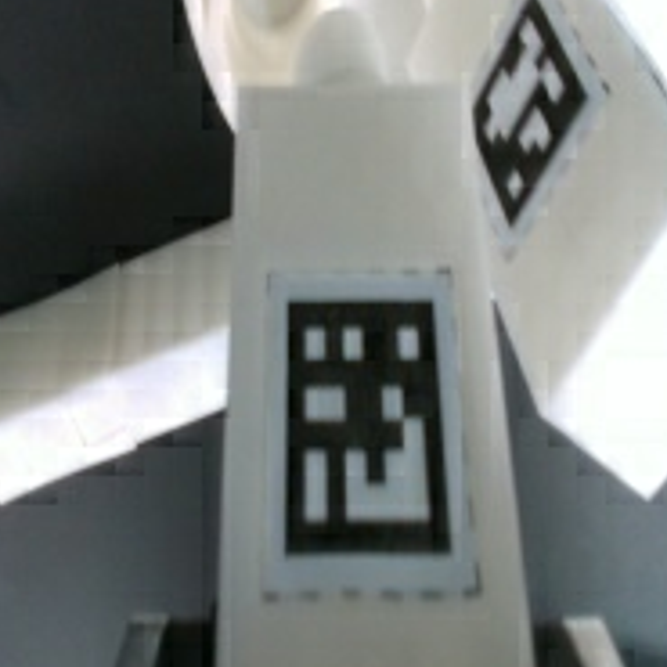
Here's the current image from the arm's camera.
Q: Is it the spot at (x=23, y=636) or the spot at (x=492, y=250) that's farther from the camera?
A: the spot at (x=23, y=636)
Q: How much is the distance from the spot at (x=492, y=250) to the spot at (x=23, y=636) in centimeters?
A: 26.5 centimetres
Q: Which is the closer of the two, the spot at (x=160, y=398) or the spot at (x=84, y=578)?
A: the spot at (x=160, y=398)
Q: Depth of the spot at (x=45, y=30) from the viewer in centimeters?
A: 16.3 centimetres
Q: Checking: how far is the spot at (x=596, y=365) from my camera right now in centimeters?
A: 10.5 centimetres
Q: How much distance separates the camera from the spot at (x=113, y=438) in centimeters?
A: 18.6 centimetres
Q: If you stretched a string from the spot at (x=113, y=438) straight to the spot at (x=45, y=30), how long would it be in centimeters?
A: 7.3 centimetres
